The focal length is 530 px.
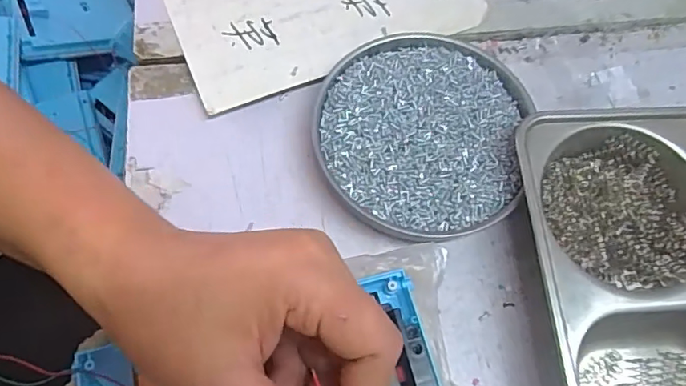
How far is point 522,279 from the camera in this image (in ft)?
1.03

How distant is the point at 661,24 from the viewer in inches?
15.15

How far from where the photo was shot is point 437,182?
319 millimetres

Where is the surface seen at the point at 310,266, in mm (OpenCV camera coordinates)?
(-11, 26, 185)

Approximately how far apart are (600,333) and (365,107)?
7.38 inches

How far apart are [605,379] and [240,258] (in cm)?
22.2

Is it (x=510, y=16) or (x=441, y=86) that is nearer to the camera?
(x=441, y=86)

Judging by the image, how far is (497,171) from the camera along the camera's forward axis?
1.047 ft

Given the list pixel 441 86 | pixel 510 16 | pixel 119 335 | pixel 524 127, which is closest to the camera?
pixel 119 335

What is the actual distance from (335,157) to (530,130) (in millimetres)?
116

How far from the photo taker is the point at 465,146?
327 millimetres

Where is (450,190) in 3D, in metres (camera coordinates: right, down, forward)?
(0.064, -0.001, 0.316)

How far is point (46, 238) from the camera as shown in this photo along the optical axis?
0.671 ft

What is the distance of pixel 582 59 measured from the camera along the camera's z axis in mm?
375

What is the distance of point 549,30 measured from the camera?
37.8 centimetres

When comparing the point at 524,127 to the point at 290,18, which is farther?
the point at 290,18

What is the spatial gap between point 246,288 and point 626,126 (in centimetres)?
25.1

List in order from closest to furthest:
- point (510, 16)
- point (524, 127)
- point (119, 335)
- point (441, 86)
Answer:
point (119, 335), point (524, 127), point (441, 86), point (510, 16)

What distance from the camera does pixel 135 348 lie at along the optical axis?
0.633 feet

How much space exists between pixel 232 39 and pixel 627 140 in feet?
0.85

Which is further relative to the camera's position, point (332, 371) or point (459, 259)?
point (459, 259)

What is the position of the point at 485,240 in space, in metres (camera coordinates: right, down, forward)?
(0.086, 0.029, 0.322)

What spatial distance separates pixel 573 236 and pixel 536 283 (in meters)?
0.04
